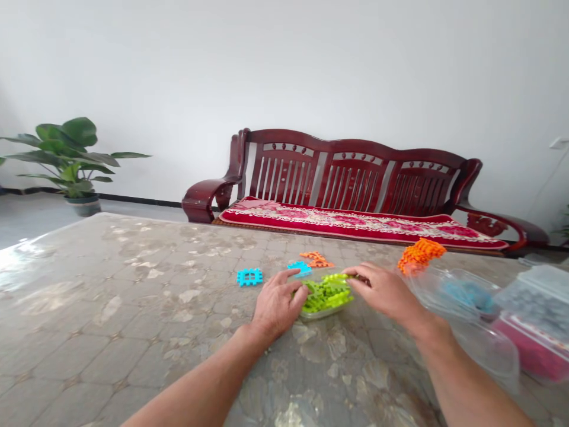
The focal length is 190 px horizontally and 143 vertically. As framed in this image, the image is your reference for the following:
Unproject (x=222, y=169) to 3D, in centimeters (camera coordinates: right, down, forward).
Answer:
(-71.4, -67.1, 221.3)

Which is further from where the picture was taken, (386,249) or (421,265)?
(386,249)

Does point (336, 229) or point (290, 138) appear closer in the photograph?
point (336, 229)

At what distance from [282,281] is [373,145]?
4.437 ft

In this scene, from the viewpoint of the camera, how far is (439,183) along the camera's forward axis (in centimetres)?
131.6

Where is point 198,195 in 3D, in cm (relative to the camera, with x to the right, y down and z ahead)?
(-39.1, -10.7, 88.6)

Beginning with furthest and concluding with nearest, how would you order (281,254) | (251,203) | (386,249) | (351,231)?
(251,203) > (351,231) > (386,249) > (281,254)

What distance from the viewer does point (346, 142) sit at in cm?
126.1

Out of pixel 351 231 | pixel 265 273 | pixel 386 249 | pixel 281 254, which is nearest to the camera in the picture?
pixel 265 273

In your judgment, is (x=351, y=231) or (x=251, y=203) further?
(x=251, y=203)

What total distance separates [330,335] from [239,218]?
763mm

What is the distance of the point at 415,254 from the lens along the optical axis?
0.479 metres

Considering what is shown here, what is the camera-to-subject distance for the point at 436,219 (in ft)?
4.414

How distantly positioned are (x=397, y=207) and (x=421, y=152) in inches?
21.23

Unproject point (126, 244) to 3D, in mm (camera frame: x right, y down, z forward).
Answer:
(-413, 108, 526)

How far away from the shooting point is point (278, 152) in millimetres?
1285

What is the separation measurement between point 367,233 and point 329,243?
1.416 feet

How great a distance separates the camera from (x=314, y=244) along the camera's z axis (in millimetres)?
601

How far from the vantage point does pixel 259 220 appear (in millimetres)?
971

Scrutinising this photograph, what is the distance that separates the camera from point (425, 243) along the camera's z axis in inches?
18.56

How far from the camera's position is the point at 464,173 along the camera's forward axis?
4.062ft

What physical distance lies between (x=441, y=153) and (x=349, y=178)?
2.223 feet

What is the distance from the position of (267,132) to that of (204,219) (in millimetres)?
856
